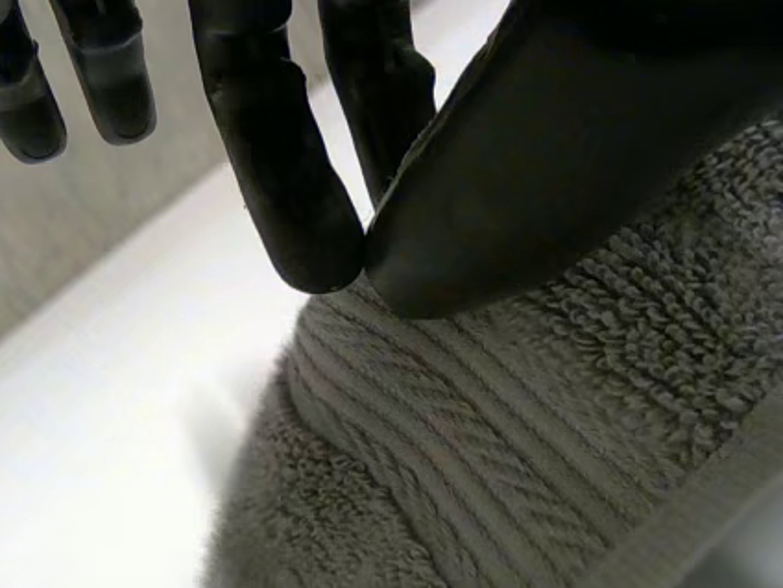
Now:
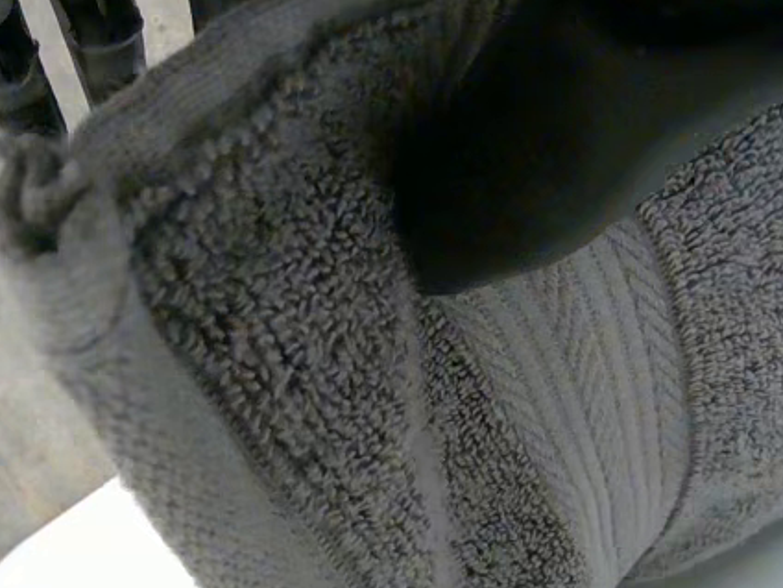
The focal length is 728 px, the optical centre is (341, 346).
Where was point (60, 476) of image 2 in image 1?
out of view
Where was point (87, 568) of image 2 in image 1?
out of view
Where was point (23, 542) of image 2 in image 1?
out of view
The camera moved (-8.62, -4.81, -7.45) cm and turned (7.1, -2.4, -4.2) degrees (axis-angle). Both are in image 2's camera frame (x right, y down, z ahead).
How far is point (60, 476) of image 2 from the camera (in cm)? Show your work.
Same point in image 1: out of view, so can't triangulate
Estimated depth ≈ 69.3 cm
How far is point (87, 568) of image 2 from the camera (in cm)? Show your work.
Same point in image 1: out of view, so can't triangulate
Estimated depth ≈ 55.8 cm
